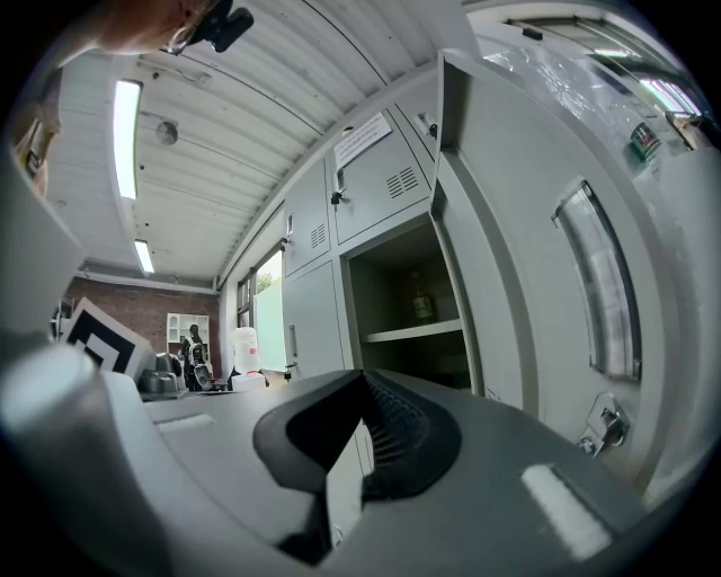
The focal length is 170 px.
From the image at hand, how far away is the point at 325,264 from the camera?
0.466 meters

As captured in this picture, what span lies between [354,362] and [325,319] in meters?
0.138

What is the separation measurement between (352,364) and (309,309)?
0.695ft

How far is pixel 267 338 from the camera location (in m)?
2.505

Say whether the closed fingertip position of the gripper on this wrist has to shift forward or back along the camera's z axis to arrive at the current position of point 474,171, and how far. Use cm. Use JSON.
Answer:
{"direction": "forward", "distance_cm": 3.0}

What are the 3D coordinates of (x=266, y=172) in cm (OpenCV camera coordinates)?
(-105.1, -123.8, 150.7)

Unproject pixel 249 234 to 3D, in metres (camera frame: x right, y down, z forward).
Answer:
(-1.677, -0.764, 2.191)

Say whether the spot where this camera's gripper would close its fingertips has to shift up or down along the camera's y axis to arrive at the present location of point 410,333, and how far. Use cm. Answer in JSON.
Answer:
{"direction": "down", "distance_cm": 4.7}

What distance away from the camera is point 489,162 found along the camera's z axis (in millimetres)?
108

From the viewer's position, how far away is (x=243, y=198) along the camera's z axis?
176.2cm

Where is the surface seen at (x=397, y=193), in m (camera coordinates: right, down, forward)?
(0.075, -0.206, 0.345)

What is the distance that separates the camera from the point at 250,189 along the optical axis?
1667mm

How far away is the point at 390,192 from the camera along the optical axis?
0.357 m

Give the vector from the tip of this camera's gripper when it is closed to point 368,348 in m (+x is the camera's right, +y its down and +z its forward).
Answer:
(0.023, 0.114, 0.334)

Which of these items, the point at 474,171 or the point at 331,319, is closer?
the point at 474,171

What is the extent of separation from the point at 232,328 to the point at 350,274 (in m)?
4.165

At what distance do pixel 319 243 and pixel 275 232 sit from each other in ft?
6.727

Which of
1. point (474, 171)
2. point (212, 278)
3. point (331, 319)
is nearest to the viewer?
point (474, 171)

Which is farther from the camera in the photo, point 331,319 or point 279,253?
point 279,253

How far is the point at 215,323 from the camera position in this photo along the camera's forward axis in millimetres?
3631

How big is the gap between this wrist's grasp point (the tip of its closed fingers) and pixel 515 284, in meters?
0.146

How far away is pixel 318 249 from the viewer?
49.4cm

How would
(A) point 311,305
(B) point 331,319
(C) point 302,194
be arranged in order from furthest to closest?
1. (C) point 302,194
2. (A) point 311,305
3. (B) point 331,319

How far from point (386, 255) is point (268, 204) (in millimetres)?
1926

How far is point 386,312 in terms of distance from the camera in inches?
23.08

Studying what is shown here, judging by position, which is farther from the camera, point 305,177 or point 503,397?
point 305,177

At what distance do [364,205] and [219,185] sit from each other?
2.178m
